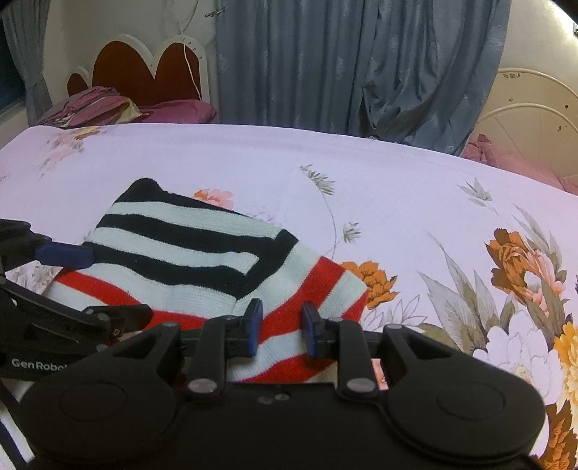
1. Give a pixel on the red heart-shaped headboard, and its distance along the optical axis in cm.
x=145, y=72, 124.0cm
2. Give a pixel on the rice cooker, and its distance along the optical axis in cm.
not found
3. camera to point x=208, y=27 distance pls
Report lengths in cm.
105.8cm
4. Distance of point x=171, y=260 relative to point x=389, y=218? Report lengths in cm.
20.8cm
